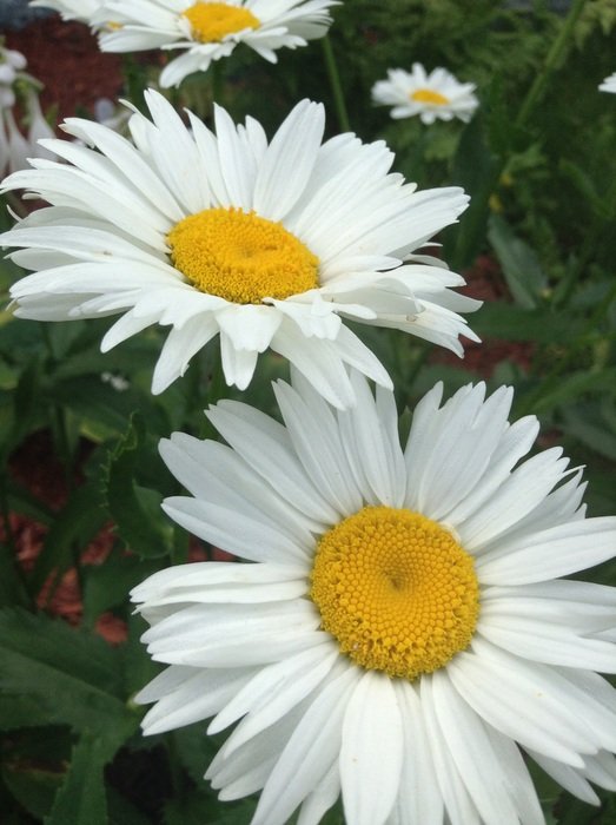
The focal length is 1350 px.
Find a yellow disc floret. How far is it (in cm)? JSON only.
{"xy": [395, 591], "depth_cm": 23.3}
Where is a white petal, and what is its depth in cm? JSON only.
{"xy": [289, 160], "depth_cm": 25.7}
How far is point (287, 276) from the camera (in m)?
0.241
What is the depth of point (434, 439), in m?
0.236
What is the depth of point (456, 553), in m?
0.236
